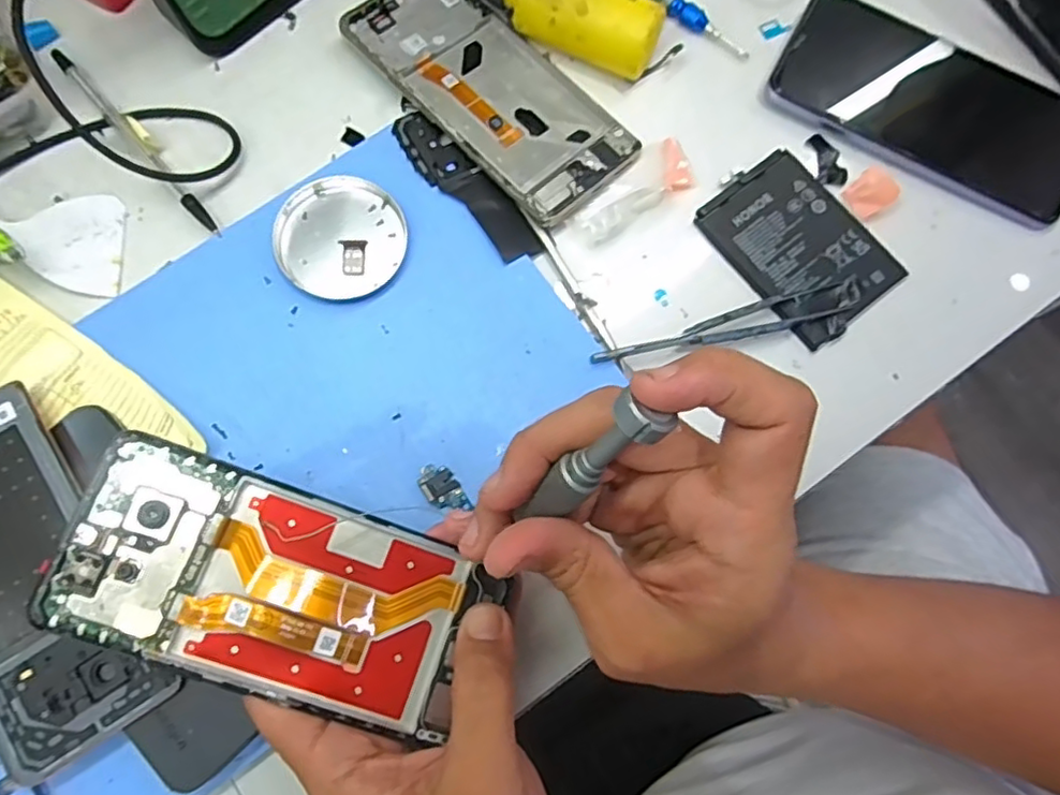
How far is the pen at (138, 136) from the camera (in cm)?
34.5
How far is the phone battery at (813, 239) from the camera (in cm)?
33.9
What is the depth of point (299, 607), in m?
0.24
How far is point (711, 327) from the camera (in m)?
0.32
